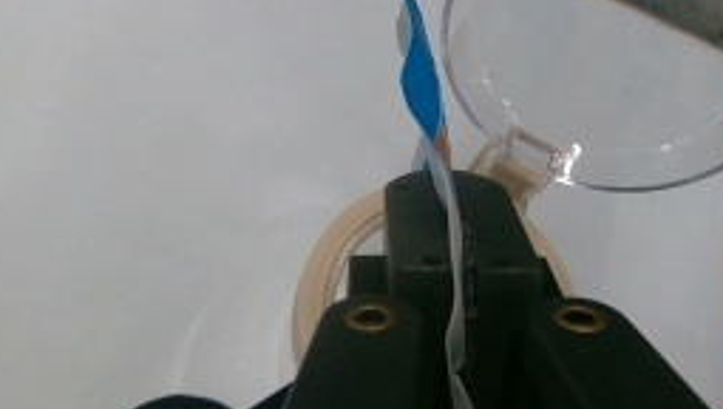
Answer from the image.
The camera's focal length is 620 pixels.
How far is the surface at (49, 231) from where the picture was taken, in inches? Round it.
10 inches.

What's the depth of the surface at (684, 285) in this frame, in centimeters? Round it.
29 centimeters.

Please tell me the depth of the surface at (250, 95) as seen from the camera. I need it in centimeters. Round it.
29 centimeters.

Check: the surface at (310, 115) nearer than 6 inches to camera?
No.

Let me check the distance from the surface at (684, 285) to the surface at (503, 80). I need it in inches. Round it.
8 inches.

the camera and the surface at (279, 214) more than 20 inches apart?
No.

